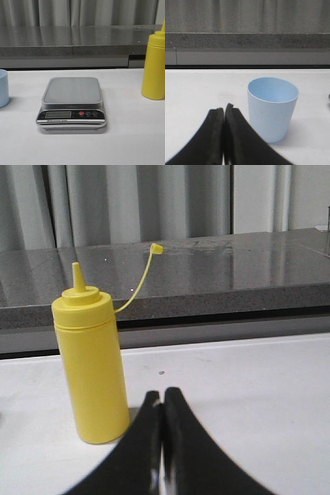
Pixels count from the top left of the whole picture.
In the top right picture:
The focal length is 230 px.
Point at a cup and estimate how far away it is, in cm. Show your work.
Pixel: (272, 107)
Edge pixels: (248, 102), (291, 116)
Apparent size = sqrt((291 - 248)^2 + (116 - 102)^2) = 45 px
Actual size: about 6.6 cm
Distance = focal length * actual size / apparent size = 230 * 6.6 / 45 = 33.7 cm
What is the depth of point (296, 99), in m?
0.32
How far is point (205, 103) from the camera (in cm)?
45.2
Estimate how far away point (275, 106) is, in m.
0.32
